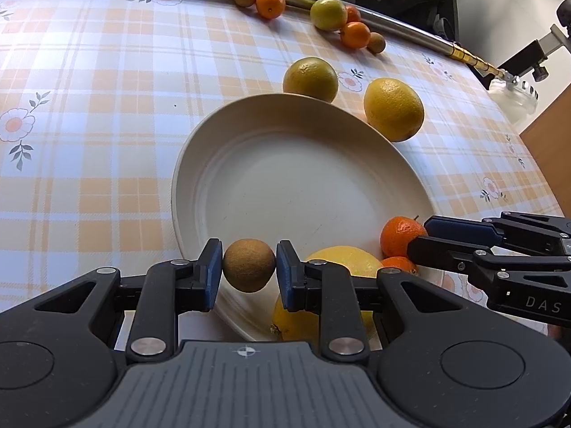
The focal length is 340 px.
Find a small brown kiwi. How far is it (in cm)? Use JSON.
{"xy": [249, 260], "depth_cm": 12.8}
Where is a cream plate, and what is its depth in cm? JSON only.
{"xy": [274, 167], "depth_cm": 23.8}
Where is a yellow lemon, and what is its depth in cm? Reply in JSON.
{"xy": [394, 110], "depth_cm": 27.4}
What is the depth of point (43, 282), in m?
0.149
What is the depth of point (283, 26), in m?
0.376
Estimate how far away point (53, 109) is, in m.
0.211
